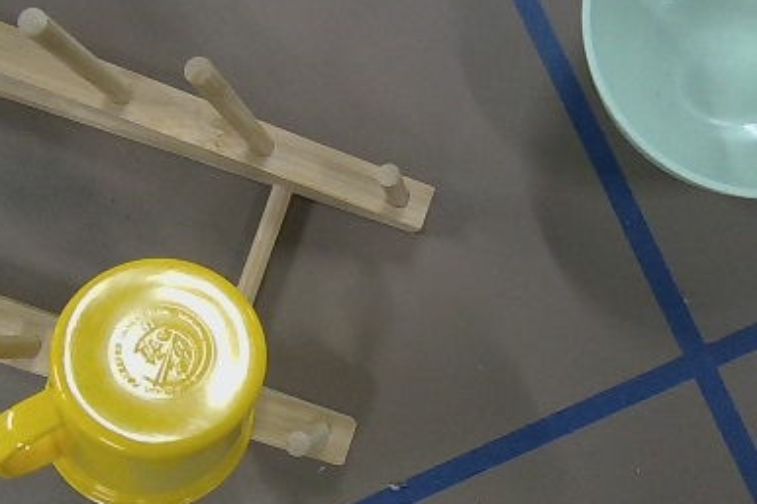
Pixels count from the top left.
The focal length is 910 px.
> How wide should I open the fingers to get around the yellow cup at 144,410 in inches? Leave out the unit.
2.5
